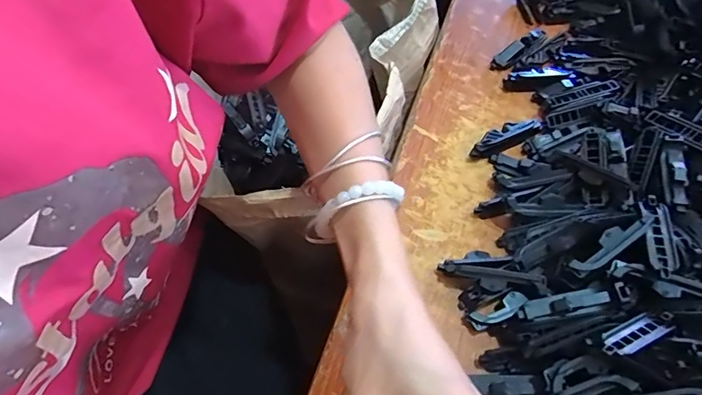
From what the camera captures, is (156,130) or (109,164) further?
(156,130)

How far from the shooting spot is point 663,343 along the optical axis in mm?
309

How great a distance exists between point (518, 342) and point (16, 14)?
34.4 cm

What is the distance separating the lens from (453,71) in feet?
1.55

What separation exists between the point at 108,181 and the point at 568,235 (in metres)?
0.32

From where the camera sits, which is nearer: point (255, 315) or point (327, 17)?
point (327, 17)

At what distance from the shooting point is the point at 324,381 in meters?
0.33

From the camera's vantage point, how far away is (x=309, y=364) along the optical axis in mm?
440

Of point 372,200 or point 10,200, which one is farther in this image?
point 372,200

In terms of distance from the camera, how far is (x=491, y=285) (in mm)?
353

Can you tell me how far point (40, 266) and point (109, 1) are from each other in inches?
4.04

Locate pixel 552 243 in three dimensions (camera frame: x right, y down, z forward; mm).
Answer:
(158, 36, 359)

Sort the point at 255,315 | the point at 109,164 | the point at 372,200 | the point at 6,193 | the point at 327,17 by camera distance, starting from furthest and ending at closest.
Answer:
1. the point at 255,315
2. the point at 327,17
3. the point at 372,200
4. the point at 109,164
5. the point at 6,193

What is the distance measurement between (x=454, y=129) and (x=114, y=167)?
33.1 centimetres

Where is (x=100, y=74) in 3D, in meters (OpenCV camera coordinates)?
(-0.093, -0.046, 0.171)

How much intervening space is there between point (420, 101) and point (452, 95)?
35 millimetres

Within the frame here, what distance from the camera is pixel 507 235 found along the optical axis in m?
0.40

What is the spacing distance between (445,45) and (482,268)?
9.80 inches

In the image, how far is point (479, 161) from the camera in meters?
0.43

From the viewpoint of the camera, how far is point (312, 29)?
0.27 m

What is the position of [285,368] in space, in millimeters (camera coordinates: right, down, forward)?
(-62, 162, 433)

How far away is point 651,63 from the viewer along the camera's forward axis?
48.6 centimetres

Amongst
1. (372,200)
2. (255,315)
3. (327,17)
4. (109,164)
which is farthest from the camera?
(255,315)
